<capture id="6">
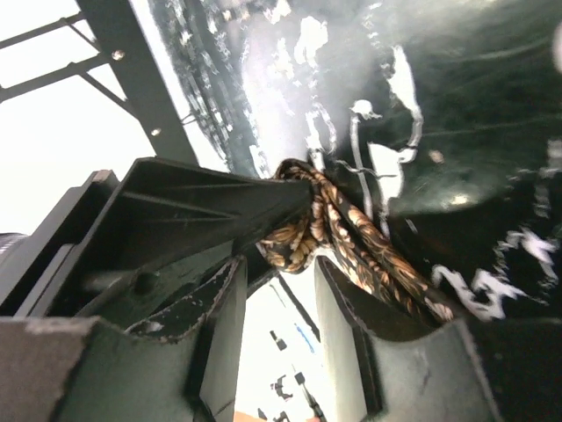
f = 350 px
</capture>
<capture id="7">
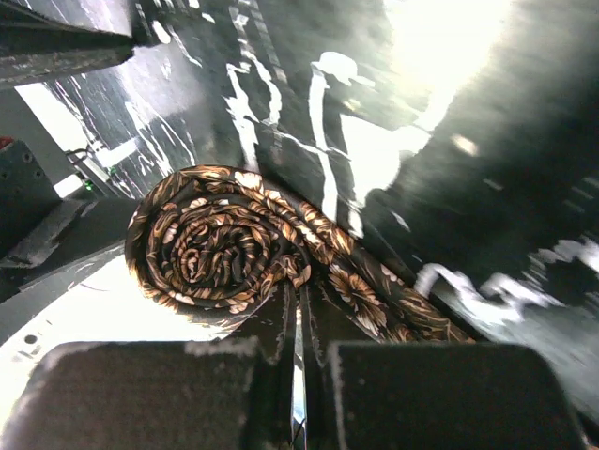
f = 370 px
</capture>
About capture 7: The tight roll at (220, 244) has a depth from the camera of 13.3 centimetres.
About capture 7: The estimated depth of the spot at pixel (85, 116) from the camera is 29.4 centimetres.
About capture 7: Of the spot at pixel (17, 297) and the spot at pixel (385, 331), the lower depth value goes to the spot at pixel (385, 331).
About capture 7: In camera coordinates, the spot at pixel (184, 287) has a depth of 12.7 centimetres.
